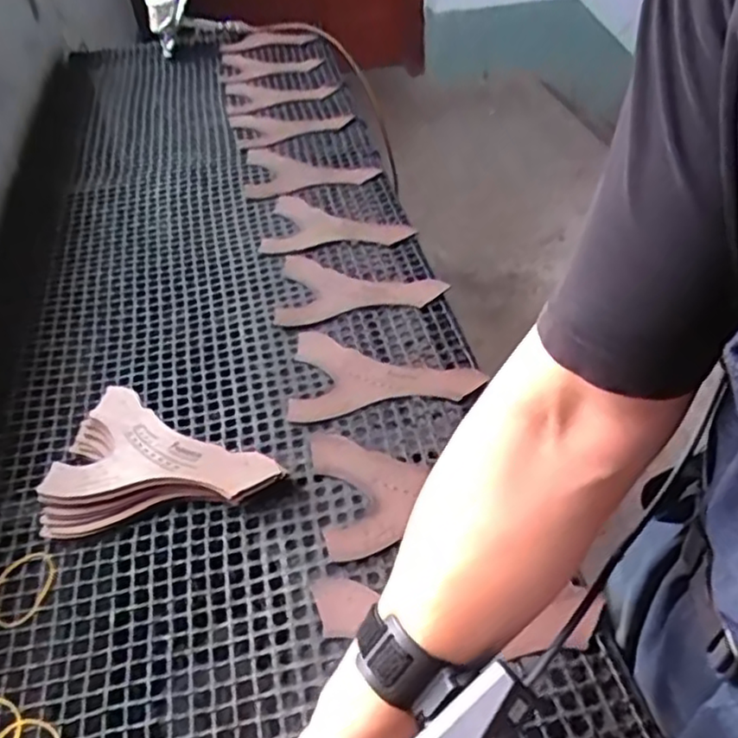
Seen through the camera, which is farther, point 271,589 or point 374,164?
point 374,164

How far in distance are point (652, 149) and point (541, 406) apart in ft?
0.449

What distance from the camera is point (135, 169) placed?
1237 mm

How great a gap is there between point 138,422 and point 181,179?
0.637 m

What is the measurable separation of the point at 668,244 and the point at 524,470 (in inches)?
5.45

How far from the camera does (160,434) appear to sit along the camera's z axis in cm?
69.9

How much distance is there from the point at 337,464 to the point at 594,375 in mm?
416

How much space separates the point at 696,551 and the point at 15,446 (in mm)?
672

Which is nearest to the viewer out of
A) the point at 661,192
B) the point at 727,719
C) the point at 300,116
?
the point at 661,192

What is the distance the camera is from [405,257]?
978mm

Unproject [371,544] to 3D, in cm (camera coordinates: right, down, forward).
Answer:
(0.2, 16.2, 62.7)

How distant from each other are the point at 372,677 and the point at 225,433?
0.413 metres

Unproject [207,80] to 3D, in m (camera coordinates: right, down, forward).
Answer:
(-0.363, -0.648, 1.536)

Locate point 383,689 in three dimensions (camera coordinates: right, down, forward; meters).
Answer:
(0.008, 0.172, 0.367)

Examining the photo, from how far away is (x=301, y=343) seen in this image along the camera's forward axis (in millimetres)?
856

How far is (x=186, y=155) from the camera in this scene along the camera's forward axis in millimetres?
1280

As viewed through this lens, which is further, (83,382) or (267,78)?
(267,78)

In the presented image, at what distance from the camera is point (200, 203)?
115.3 centimetres

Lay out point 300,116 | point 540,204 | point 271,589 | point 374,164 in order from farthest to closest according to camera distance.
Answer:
point 540,204 → point 300,116 → point 374,164 → point 271,589

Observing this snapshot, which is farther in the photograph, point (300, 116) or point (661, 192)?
point (300, 116)

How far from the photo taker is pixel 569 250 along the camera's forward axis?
87.44 inches

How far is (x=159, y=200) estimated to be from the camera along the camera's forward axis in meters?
1.156

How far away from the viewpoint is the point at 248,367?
2.740ft
